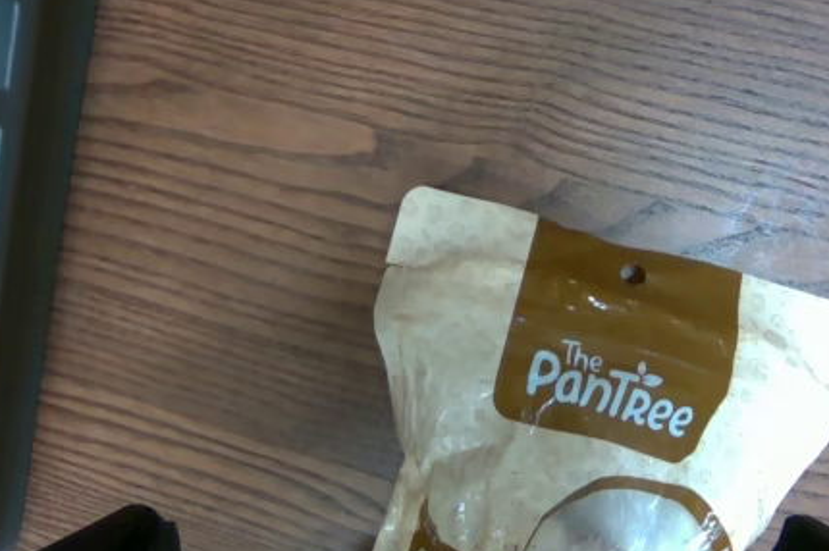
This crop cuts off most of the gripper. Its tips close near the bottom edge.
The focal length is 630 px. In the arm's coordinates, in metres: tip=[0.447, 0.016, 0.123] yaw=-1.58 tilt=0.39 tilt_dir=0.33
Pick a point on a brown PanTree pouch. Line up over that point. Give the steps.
Brown PanTree pouch: at (621, 378)
Going straight down, the gripper lands at: (504, 413)
Offset right in the image ~ 0.034 m
Offset up in the image ~ 0.010 m
Image right, in the arm's axes = (cos(yaw), sin(yaw)) = (cos(-1.58), sin(-1.58)) = (-0.009, -1.000)
Image up, in the arm's axes = (-sin(yaw), cos(yaw)) = (1.000, -0.009)
Move = offset right * image right + offset up * image up = 0.034 * (-0.009, -1.000) + 0.010 * (1.000, -0.009) = (0.010, -0.034) m
New position = tip + move = (0.447, 0.016) + (0.010, -0.034) = (0.457, -0.018) m
Distance to move = sqrt(0.010**2 + (-0.034)**2) = 0.035 m
Already lined up (within 0.02 m)? 0.035 >= 0.02, so no
